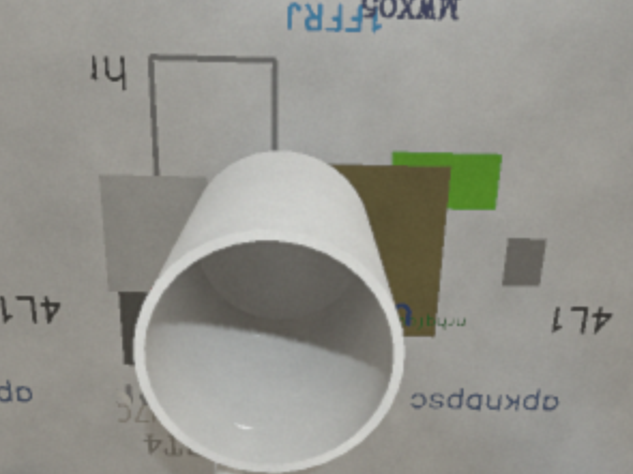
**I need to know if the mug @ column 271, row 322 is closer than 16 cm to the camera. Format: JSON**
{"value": false}

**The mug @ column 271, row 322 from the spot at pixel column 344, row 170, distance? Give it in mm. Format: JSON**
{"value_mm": 74}

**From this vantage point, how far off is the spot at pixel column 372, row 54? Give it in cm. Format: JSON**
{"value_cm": 29.6}

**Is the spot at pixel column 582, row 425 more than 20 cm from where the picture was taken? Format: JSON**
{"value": true}

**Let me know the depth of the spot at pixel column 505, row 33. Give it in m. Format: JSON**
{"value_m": 0.294}

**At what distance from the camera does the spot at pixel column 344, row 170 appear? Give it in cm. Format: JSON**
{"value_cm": 30.9}

